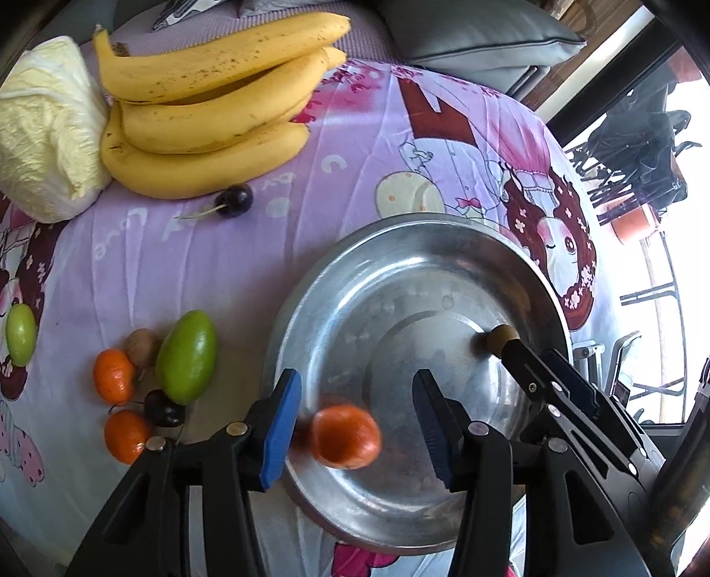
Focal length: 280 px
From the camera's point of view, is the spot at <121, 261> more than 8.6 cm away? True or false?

true

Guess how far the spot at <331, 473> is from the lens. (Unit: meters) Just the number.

0.143

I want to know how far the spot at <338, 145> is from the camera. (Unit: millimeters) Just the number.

212

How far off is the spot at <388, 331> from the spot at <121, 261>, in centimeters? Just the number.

20.0

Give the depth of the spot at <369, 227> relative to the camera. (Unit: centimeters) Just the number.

16.3

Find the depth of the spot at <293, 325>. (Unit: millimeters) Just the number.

142

